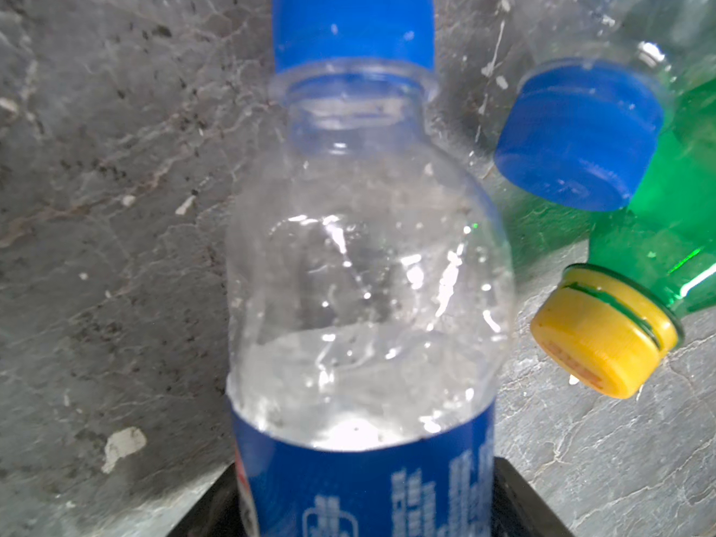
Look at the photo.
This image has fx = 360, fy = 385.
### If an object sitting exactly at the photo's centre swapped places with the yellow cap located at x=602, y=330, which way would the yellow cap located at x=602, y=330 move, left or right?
left

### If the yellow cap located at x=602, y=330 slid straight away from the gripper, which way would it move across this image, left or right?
right

